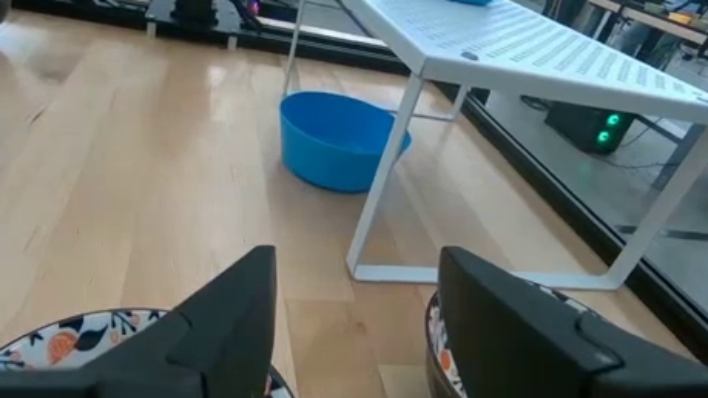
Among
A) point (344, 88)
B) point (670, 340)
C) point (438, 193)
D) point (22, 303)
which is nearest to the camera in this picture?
point (22, 303)

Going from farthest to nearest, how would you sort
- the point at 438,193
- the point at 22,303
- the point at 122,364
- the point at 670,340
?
the point at 438,193
the point at 670,340
the point at 22,303
the point at 122,364

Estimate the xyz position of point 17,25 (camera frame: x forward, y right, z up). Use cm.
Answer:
(59.4, -43.1, 22.3)

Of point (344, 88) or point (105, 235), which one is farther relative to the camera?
point (344, 88)

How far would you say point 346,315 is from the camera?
309mm

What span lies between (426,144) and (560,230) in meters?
0.180

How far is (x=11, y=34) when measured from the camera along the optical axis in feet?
1.846

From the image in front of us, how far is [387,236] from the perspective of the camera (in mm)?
400

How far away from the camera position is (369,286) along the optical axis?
0.338 m

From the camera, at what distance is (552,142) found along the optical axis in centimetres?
283.3

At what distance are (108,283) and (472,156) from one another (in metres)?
0.442

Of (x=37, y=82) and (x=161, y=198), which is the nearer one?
(x=161, y=198)

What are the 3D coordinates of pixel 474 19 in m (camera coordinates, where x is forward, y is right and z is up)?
(0.412, 0.096, 0.145)

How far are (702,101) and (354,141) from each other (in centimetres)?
28.8

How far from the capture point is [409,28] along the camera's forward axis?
1.006ft

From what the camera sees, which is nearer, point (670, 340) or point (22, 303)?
point (22, 303)

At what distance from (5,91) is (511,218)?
49.2cm

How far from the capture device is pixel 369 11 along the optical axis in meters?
0.333

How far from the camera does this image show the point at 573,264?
0.448 metres

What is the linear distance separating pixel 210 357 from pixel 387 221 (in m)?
0.366

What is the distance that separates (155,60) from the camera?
1.979 ft

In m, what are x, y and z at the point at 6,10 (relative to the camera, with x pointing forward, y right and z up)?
(0.536, -0.403, 0.220)

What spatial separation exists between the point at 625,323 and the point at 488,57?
23.8 centimetres
